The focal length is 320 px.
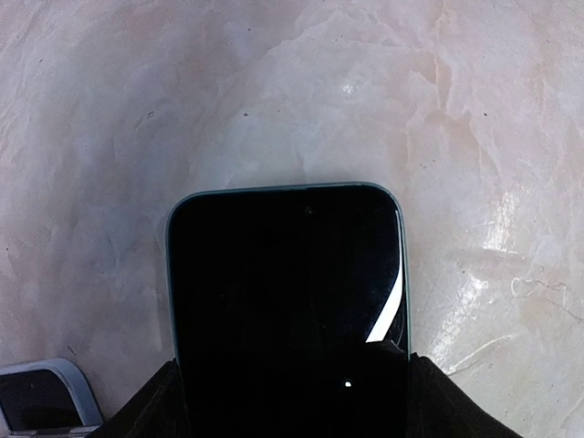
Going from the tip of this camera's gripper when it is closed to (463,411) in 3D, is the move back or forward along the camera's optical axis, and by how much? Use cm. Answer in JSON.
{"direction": "back", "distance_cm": 3.4}

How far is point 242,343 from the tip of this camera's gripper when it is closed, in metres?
0.022

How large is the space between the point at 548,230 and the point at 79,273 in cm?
19.0

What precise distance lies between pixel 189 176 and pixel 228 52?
0.053 meters

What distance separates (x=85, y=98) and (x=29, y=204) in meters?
0.059

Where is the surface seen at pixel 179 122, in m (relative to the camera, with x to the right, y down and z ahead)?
(-0.044, -0.037, 0.115)

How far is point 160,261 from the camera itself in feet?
0.363

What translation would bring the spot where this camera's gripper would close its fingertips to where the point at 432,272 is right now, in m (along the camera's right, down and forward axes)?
(0.046, -0.033, 0.006)

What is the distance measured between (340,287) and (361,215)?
22mm

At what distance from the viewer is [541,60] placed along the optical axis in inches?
4.05

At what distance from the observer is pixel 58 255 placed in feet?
0.381

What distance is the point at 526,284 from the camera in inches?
3.78

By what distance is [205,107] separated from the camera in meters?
0.115

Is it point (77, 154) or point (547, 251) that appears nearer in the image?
point (547, 251)

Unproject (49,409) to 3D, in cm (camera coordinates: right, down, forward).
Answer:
(-10.8, 8.4, 9.7)

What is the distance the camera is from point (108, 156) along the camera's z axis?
118 mm

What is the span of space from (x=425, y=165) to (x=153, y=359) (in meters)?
0.122

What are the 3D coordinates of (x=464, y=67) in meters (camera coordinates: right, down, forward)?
(0.068, -0.061, 0.106)

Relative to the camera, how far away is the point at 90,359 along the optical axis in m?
0.110

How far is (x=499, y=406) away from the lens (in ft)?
0.302

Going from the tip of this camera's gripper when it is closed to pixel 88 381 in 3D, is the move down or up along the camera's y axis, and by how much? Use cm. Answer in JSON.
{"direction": "down", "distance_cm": 2.0}

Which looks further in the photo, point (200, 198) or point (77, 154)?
point (77, 154)

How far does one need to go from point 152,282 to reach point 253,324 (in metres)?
0.045

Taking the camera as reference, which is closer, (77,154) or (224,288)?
(224,288)

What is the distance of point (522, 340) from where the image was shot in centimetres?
9.4
